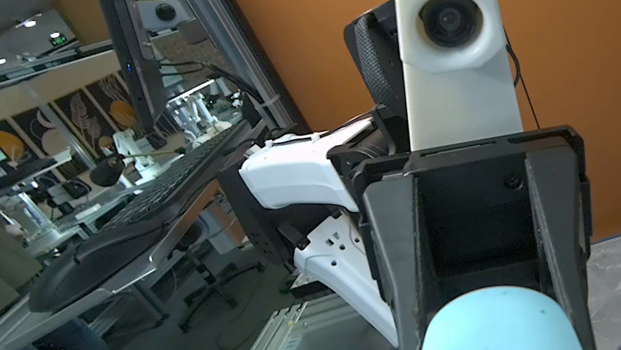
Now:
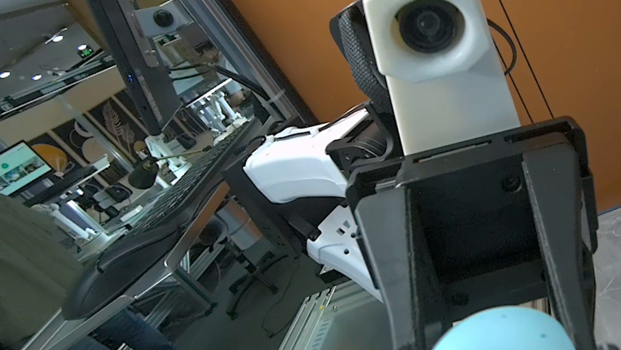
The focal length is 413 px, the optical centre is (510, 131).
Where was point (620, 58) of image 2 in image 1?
[614, 94]
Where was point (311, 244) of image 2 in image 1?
[299, 253]
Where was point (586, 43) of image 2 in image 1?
[583, 77]
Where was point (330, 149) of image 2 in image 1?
[331, 153]
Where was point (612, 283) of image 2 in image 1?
[594, 315]
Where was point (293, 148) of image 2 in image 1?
[293, 152]
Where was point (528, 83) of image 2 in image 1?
[526, 107]
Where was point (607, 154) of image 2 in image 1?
[596, 187]
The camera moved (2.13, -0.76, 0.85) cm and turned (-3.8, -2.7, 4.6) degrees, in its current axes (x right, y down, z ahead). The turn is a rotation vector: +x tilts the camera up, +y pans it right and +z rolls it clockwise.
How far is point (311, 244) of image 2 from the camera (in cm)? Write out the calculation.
Same point in image 1: (299, 253)
Lens distortion: small, but non-square pixels can throw off triangulation
Estimated depth: about 44.6 cm
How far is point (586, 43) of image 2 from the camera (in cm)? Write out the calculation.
Same point in image 1: (583, 77)
Lens distortion: small, but non-square pixels can throw off triangulation
Estimated depth: about 63.8 cm
